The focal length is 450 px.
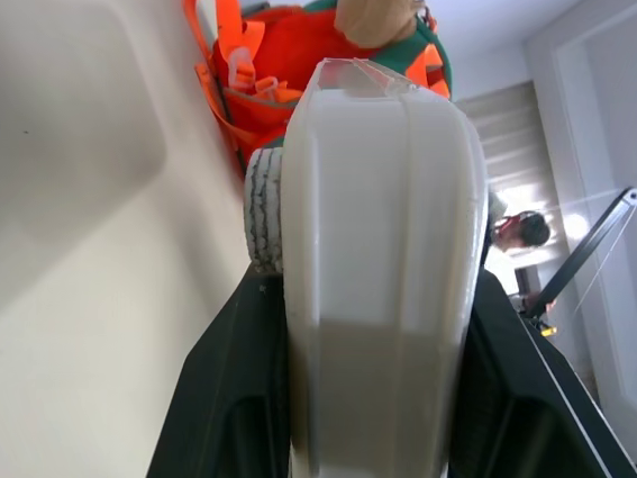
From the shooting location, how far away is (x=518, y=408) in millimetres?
54

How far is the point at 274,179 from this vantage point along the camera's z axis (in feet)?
0.217

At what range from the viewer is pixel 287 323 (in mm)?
63

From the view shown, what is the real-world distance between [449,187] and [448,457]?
0.041m

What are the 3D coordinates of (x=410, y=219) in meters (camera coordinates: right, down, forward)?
(0.012, -0.003, 0.058)

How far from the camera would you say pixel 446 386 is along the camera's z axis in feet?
0.204

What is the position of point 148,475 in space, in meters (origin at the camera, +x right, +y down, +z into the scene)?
(-0.020, 0.028, 0.053)

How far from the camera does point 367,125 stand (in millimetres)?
59

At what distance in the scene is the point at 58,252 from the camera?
5.74 inches

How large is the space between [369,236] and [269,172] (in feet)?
0.062

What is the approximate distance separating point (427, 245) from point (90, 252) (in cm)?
14.2

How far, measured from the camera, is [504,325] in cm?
6.1

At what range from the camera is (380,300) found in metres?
0.059

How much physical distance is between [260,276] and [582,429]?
0.160 feet

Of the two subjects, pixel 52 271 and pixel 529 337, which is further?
pixel 52 271

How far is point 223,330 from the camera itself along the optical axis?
0.206ft

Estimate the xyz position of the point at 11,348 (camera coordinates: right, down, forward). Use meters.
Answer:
(-0.083, 0.029, 0.119)

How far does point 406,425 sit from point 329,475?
15 millimetres

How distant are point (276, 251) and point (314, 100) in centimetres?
2.3
